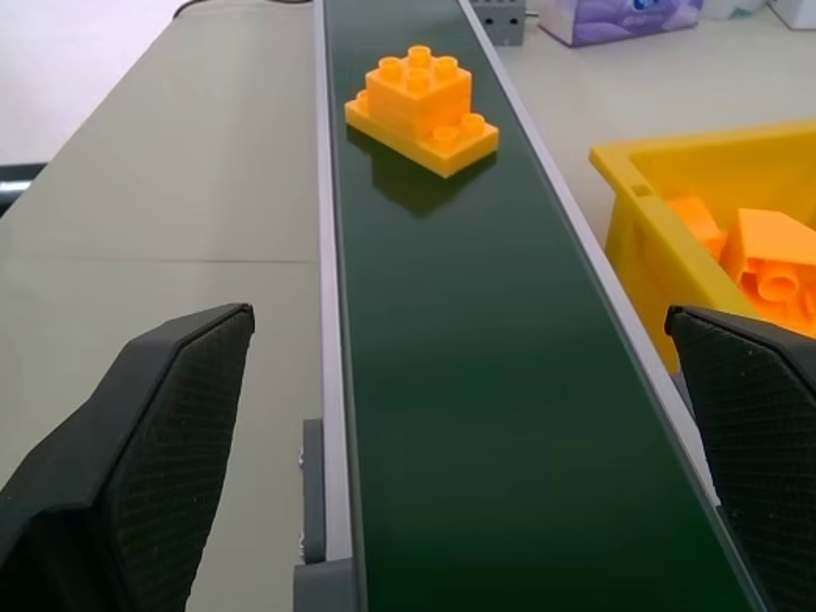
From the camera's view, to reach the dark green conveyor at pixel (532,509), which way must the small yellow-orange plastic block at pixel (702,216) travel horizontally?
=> left
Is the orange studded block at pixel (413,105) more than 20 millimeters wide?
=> yep
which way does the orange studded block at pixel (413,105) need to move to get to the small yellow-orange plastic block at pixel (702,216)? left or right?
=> right
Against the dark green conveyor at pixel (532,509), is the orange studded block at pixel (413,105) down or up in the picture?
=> up
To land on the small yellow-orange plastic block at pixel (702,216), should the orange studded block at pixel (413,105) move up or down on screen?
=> down
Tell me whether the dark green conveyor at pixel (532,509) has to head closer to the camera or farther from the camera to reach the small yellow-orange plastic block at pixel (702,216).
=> farther
